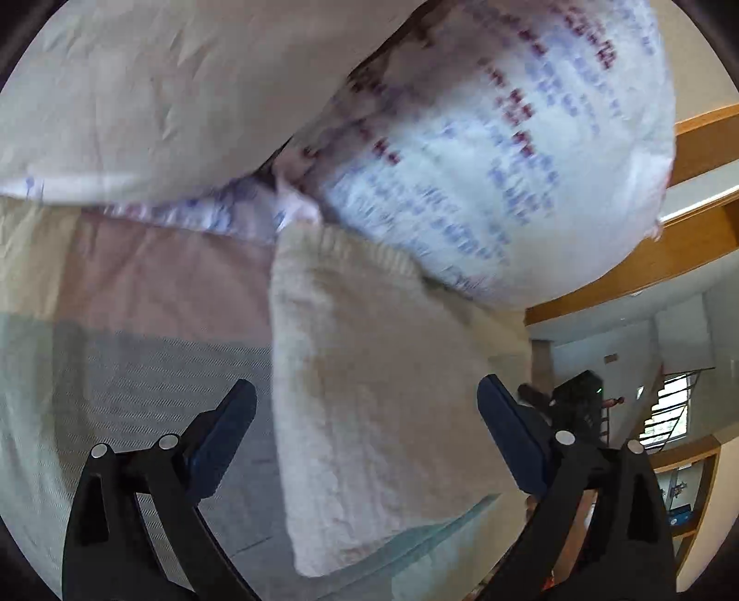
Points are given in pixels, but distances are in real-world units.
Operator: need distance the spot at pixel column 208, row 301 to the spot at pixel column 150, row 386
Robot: About 6 cm, straight-line.
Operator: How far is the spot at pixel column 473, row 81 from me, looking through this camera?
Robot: Depth: 11 cm.
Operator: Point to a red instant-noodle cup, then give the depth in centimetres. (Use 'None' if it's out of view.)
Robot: None
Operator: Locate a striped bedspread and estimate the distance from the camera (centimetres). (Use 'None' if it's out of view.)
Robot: column 139, row 370, 10 cm
